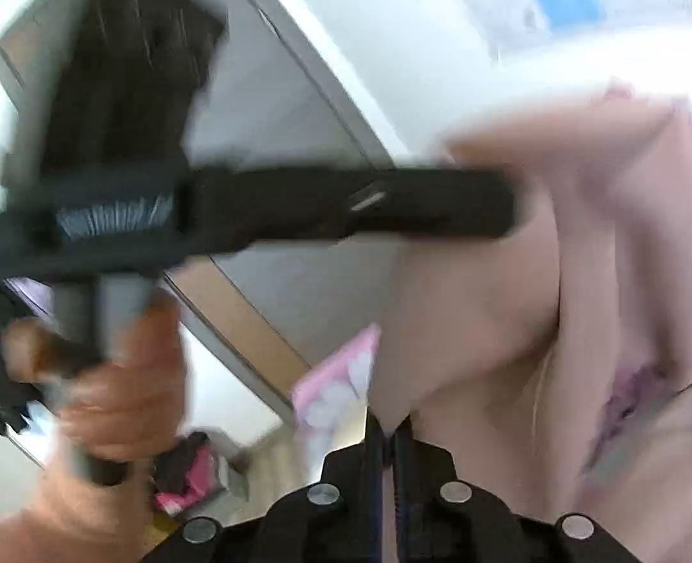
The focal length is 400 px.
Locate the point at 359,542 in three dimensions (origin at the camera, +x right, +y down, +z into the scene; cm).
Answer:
(0.2, 5.1, 6.6)

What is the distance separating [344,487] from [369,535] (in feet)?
0.053

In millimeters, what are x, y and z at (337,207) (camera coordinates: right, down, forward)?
(-2, -15, 78)

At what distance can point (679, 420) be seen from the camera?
5.06 inches

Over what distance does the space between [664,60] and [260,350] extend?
4.728ft

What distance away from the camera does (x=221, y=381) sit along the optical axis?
1.494 metres

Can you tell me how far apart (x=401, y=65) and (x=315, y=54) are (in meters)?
0.400

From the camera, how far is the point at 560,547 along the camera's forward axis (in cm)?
5.4

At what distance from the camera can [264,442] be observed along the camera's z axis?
1.667m

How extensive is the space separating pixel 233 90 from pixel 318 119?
0.293 meters

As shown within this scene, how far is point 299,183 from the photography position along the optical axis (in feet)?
0.256

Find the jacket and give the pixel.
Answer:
(668, 338)

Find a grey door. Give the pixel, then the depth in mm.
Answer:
[264,88], 1136 mm

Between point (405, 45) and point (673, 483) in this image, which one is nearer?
point (673, 483)

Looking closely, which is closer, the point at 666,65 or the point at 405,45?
the point at 666,65

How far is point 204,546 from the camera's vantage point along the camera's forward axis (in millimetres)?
59

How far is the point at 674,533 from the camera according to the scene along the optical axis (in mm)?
95

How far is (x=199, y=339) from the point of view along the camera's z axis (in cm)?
139.5
